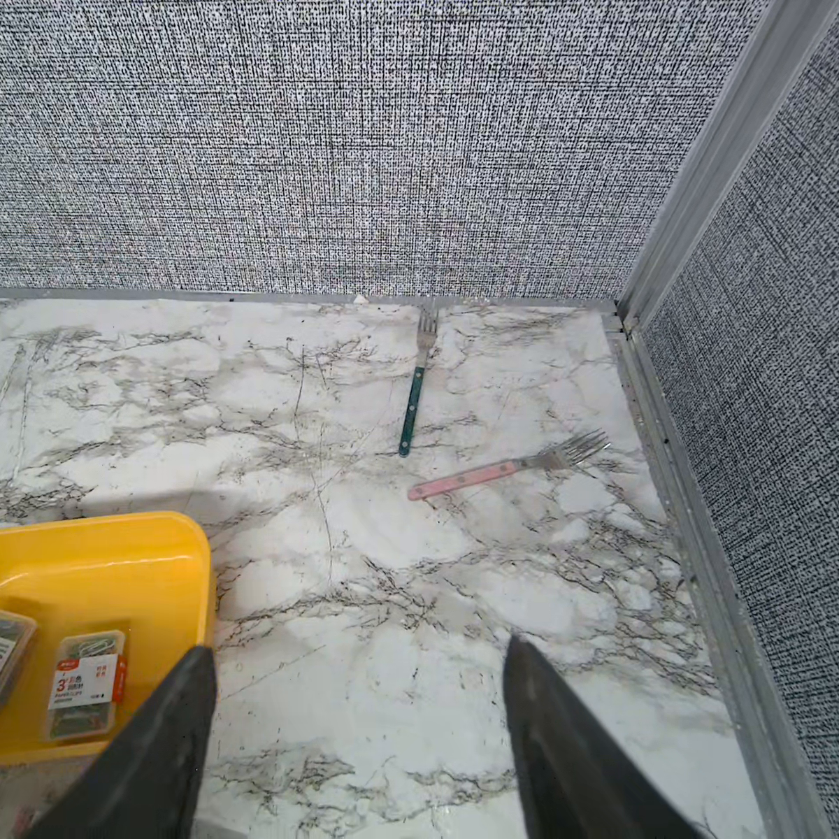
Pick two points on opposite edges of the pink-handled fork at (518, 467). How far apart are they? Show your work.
True span ~ 22.8 cm
Edge pixels: (416, 500), (607, 440)
Span in the image = sqrt((607 - 416)**2 + (500 - 440)**2) = 200 px
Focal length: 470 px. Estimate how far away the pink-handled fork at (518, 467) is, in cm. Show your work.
Depth = focal length * true span / span in the image = 470 * 22.8 / 200 = 53.6 cm
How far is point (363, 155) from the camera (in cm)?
55.9
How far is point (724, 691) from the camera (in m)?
0.390
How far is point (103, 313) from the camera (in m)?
0.674
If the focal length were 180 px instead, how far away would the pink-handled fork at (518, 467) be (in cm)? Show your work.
Depth = focal length * true span / span in the image = 180 * 22.8 / 200 = 20.5 cm
